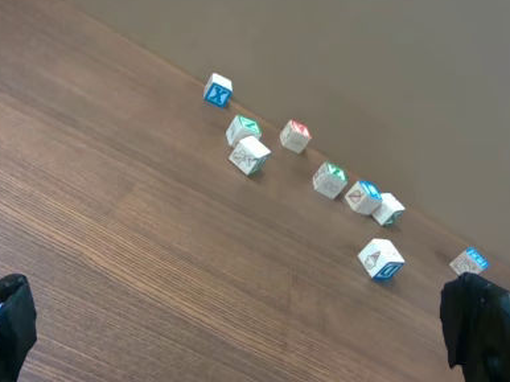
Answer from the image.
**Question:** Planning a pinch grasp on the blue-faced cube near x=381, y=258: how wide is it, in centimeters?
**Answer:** My estimate is 4.2 centimeters.

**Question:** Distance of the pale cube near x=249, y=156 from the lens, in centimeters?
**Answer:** Looks like 47.6 centimeters.

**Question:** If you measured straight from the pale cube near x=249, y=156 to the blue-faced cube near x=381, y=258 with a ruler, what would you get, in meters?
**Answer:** I'd say 0.176 meters.

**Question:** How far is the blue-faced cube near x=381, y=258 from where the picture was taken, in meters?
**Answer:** About 0.446 meters.

